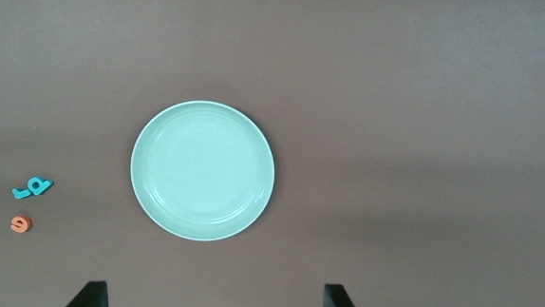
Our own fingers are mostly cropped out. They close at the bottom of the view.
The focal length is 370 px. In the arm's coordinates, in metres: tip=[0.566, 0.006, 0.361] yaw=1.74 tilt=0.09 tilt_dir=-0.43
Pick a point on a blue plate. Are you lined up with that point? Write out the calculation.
Blue plate: at (201, 159)
Spot straight below the gripper: (246, 153)
Gap right in the image ≈ -0.063 m
Gap up in the image ≈ -0.008 m
Image right, in the arm's axes = (cos(yaw), sin(yaw)) = (cos(1.74), sin(1.74)) = (-0.168, 0.986)
Image up, in the arm's axes = (-sin(yaw), cos(yaw)) = (-0.986, -0.168)
Move = gap right × image right + gap up × image up = -0.063 × (-0.168, 0.986) + (-0.008) × (-0.986, -0.168) = (0.018, -0.061) m
New position = tip + move = (0.566, 0.006) + (0.018, -0.061) = (0.584, -0.055) m
Distance to move = √(0.018² + (-0.061)²) = 0.064 m
Lined up (within 0.02 m)? 0.064 ≥ 0.02, so no
